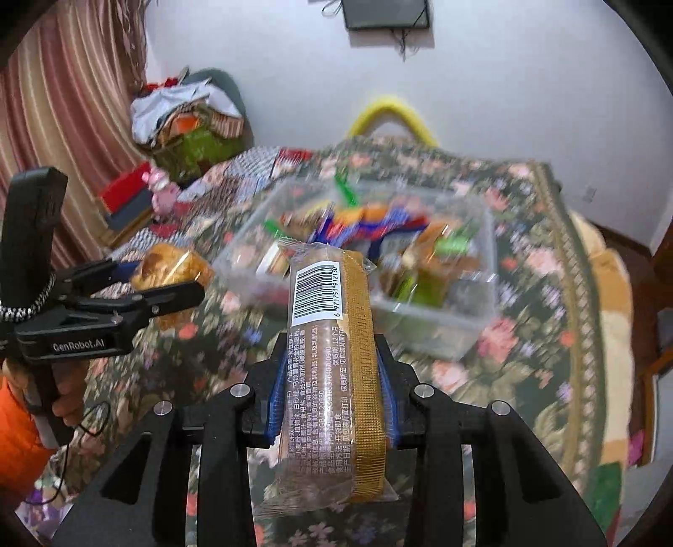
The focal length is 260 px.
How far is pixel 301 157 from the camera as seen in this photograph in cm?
83.4

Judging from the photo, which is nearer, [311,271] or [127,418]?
[311,271]

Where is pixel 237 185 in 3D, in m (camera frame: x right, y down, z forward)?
(-0.333, -0.343, 0.869)

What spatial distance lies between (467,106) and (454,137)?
19.7 centimetres

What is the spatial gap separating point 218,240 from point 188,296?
25.4 centimetres

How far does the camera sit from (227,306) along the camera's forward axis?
305 millimetres

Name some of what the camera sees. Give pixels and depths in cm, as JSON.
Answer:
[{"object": "floral cloth", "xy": [547, 303], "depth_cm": 21.1}, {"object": "snack bin", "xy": [475, 307], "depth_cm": 18.3}, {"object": "cracker sleeve", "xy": [332, 362], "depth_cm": 8.6}]

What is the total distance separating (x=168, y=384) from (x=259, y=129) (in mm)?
1631

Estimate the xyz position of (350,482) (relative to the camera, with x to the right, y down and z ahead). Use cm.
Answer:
(0.7, 6.3, 6.3)

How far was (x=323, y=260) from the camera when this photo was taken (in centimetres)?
11.7

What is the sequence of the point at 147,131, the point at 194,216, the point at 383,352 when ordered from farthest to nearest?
the point at 147,131, the point at 194,216, the point at 383,352

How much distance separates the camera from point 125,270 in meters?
0.169

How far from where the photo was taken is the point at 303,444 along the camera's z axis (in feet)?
0.230

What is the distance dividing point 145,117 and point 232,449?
1.820 meters

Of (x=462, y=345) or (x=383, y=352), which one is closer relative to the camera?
(x=383, y=352)

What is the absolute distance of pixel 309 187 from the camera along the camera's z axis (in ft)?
1.016

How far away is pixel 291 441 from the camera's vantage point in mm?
73

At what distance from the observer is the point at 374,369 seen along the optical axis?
0.090 m
